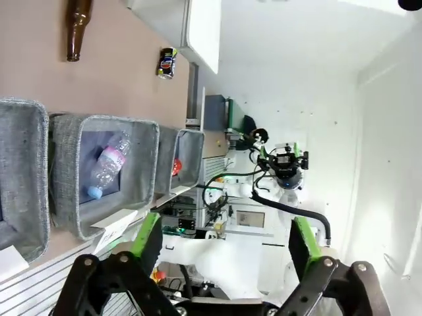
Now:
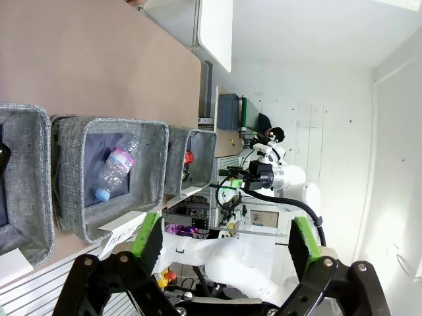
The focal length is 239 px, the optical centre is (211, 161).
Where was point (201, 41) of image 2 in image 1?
[189, 43]
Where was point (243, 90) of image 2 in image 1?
[229, 92]
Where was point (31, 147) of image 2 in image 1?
[28, 143]
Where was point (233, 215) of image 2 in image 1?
[219, 216]
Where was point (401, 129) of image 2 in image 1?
[386, 130]
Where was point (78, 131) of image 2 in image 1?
[74, 128]
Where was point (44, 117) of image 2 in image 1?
[42, 112]
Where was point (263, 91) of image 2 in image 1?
[249, 93]
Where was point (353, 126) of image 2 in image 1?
[338, 128]
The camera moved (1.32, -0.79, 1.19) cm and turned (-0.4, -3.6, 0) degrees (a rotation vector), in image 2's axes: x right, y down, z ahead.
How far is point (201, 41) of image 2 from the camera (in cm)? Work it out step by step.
In image 1: (189, 43)
Lens distortion: too large to triangulate
Depth: about 101.6 cm
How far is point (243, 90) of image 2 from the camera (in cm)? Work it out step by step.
In image 1: (229, 92)
Lens distortion: small
Corrected for the turn = (229, 92) rotated by (0.4, 3.6, 0) degrees = (244, 90)
Parallax in x = 244 - 243 = 1 px, too small to triangulate
Depth: about 353.9 cm
